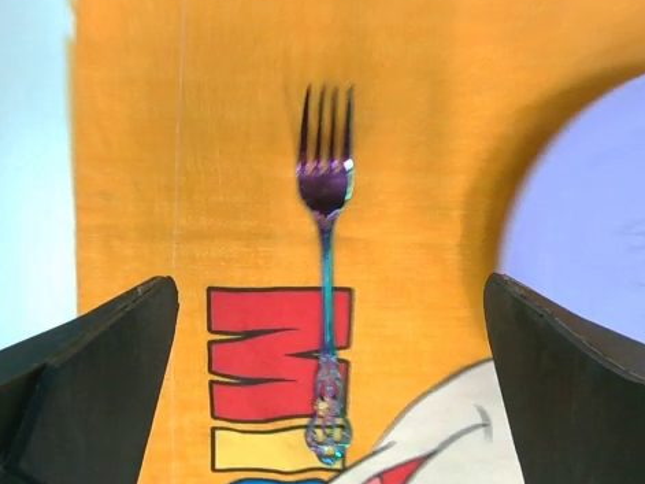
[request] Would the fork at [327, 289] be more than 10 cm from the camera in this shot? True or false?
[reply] True
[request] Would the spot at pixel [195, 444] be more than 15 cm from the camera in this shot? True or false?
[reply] True
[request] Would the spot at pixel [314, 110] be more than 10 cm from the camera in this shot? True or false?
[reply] True
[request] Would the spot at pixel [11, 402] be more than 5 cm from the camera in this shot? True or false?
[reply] True
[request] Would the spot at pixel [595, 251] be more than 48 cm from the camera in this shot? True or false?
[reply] False
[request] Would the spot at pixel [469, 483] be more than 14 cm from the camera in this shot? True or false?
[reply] True
